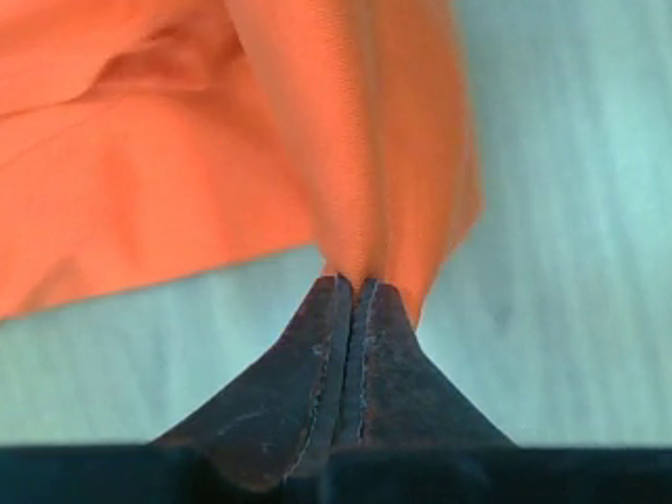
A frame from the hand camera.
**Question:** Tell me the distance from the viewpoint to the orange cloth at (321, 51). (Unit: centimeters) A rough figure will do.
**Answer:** 15

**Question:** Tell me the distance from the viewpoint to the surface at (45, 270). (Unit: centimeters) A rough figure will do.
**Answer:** 31

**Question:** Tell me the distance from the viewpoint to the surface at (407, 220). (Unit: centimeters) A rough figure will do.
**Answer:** 17

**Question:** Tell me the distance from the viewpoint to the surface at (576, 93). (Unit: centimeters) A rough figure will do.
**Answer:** 29

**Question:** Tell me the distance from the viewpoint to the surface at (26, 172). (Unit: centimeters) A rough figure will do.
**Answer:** 30

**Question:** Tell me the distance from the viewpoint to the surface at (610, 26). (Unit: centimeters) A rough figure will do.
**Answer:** 29

